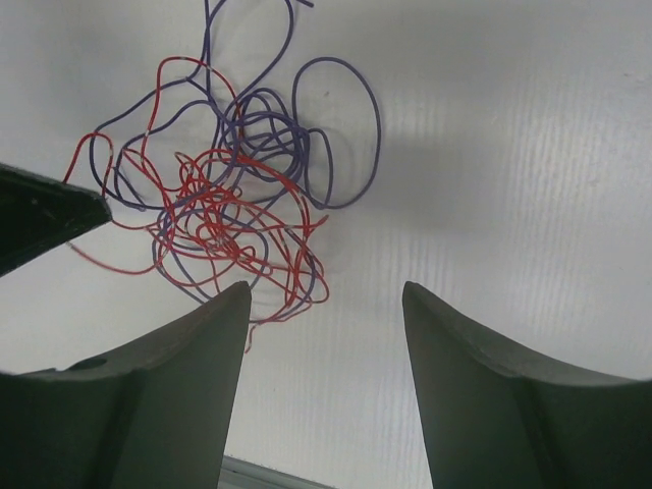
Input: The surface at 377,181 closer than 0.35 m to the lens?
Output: yes
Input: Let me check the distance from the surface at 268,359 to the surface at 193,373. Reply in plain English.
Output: Between the surface at 268,359 and the surface at 193,373, the distance is 0.177 m.
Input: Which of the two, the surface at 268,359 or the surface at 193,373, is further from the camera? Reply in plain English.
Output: When the surface at 268,359 and the surface at 193,373 are compared by camera distance, the farther is the surface at 268,359.
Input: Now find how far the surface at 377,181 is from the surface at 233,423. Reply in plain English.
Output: The segment joining the surface at 233,423 and the surface at 377,181 has a length of 0.204 m.
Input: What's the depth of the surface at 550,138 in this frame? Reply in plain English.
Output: Relative to the camera, the surface at 550,138 sits at a depth of 0.174 m.
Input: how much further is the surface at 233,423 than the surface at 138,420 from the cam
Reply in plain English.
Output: The surface at 233,423 sits deeper in the scene than the surface at 138,420, by 0.224 m.
